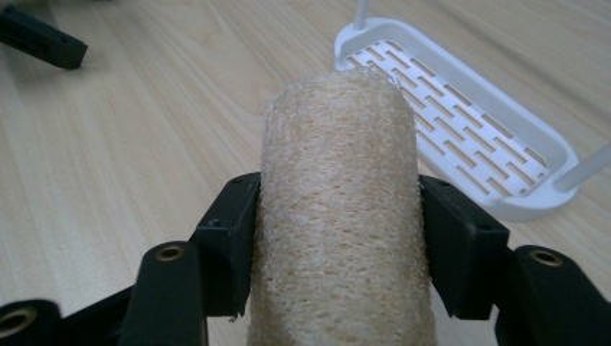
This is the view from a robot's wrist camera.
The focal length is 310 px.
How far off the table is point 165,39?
0 millimeters
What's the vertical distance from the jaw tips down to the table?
53 millimeters
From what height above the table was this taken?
153 millimeters
